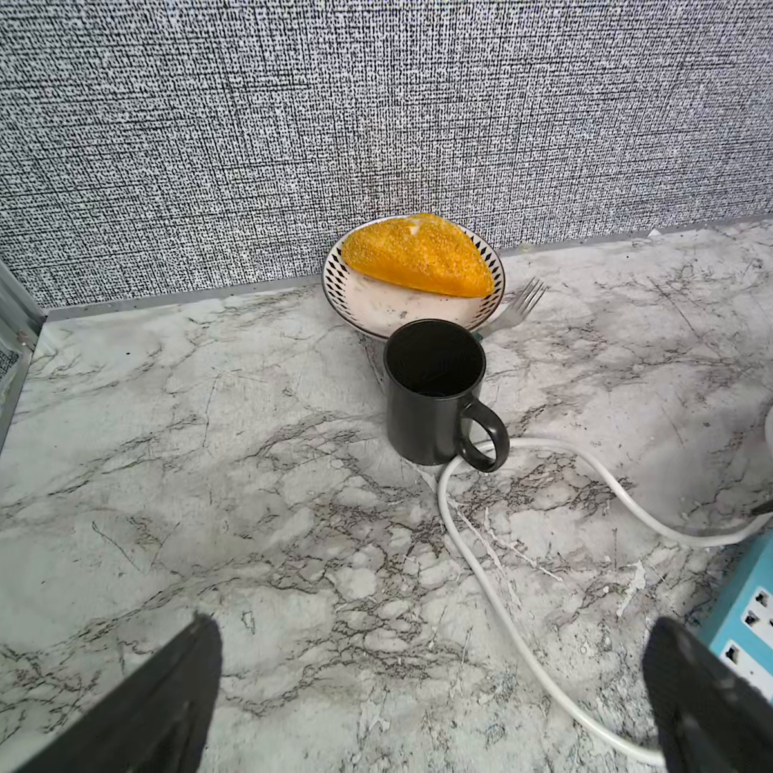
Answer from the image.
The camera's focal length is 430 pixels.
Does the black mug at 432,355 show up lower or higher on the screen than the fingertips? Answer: higher
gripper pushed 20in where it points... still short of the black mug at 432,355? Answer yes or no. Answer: no
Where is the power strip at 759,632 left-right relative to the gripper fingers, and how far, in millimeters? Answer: right by 226mm
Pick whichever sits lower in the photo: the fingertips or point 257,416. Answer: the fingertips
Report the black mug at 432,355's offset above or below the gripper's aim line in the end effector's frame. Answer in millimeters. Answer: down by 54mm
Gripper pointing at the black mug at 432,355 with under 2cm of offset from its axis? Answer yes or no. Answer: no
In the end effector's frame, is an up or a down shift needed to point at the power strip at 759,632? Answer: down
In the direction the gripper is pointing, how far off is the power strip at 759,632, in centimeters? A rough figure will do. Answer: 13cm
